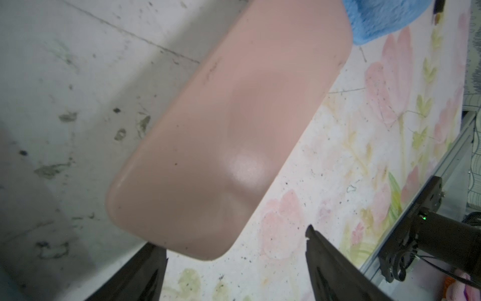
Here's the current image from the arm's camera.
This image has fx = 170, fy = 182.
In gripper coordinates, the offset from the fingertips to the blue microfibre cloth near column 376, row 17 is 97 millimeters right, 111 millimeters up and 80 millimeters forward.
